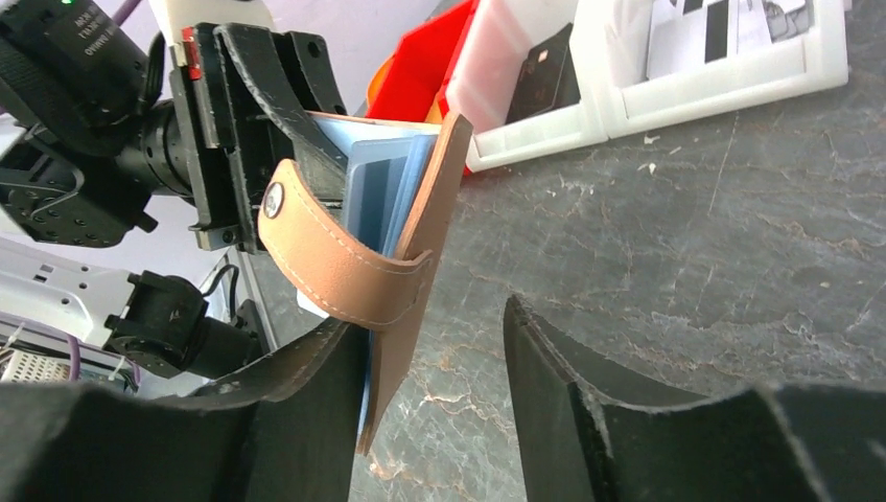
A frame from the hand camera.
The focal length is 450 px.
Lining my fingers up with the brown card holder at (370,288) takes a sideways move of 1.5 centimetres left.
